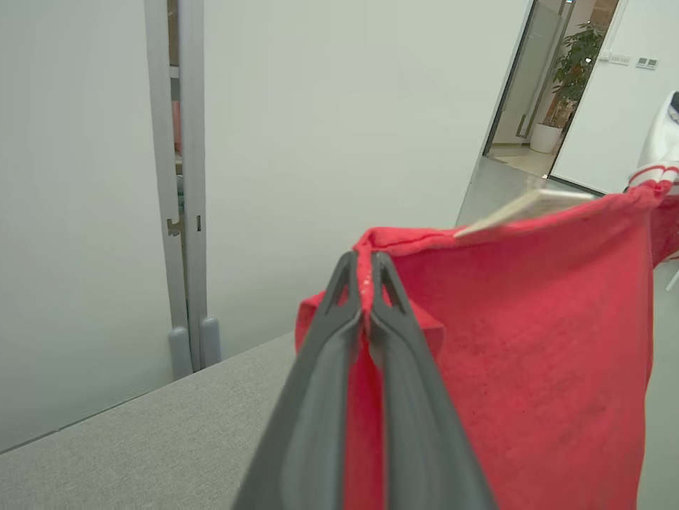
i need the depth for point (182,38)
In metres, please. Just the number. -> 0.525
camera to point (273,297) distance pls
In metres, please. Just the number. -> 0.922
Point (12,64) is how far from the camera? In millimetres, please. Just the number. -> 421
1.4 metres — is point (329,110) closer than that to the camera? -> Yes.
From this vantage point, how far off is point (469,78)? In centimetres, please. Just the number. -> 101.9
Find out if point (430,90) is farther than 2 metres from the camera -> No.
